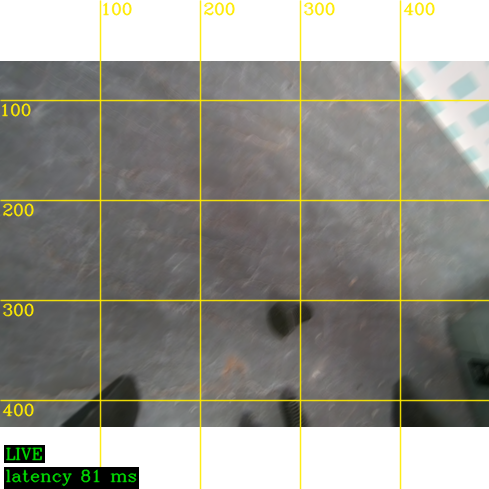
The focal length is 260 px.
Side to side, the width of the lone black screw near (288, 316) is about 2.0 cm.
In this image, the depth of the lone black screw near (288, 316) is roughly 18.4 cm.
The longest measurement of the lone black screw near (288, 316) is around 3.3 cm.
